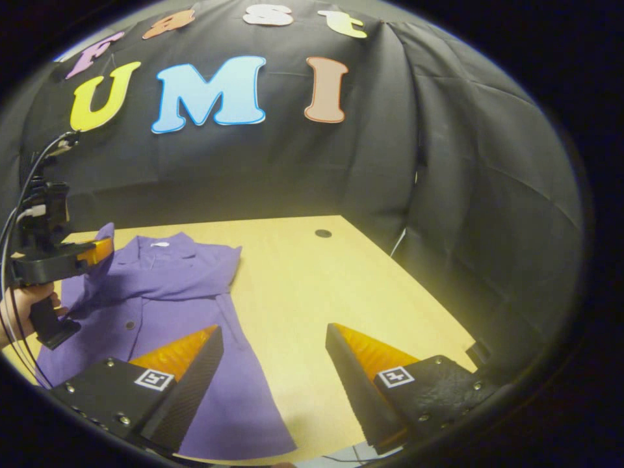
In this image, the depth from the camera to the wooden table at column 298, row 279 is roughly 427 mm.
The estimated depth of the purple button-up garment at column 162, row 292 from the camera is 290 mm.
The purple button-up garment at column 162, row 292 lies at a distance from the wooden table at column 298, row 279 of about 275 mm.
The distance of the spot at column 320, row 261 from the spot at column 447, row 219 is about 487 mm.
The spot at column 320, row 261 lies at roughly 501 mm from the camera.
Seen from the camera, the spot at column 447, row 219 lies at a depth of 616 mm.
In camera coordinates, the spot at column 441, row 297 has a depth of 621 mm.
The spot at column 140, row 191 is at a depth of 481 mm.
